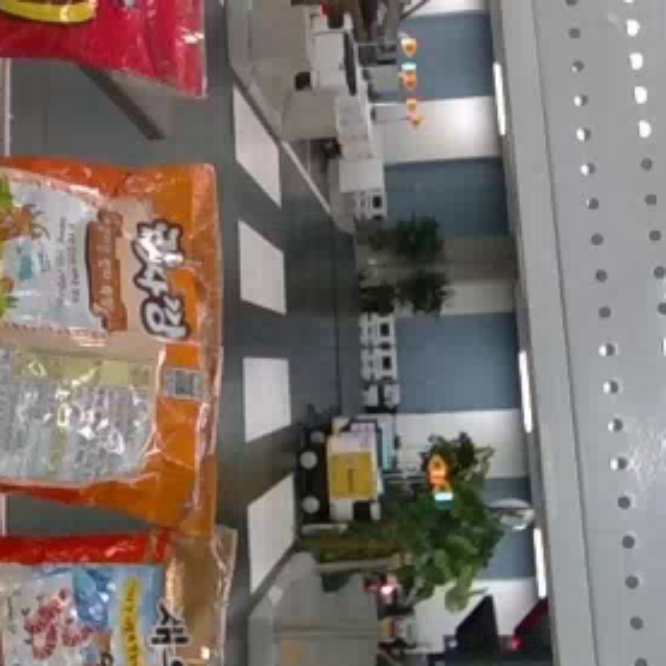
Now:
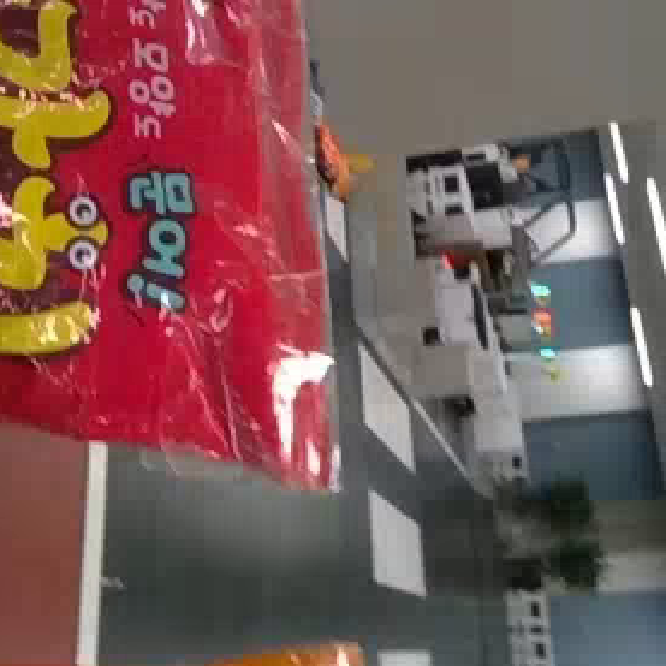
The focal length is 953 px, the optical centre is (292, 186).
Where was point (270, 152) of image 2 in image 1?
out of view
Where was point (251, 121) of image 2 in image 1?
out of view
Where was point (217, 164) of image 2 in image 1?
out of view
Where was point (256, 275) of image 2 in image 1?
out of view
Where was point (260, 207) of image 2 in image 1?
out of view
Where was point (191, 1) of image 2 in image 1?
out of view
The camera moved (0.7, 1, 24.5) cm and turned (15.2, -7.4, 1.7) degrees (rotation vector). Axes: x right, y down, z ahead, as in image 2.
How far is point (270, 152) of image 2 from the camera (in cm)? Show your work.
Match in image 1: out of view, so can't triangulate
Estimated depth ≈ 22.0 cm
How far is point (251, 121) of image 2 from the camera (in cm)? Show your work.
Match in image 1: out of view, so can't triangulate
Estimated depth ≈ 21.7 cm
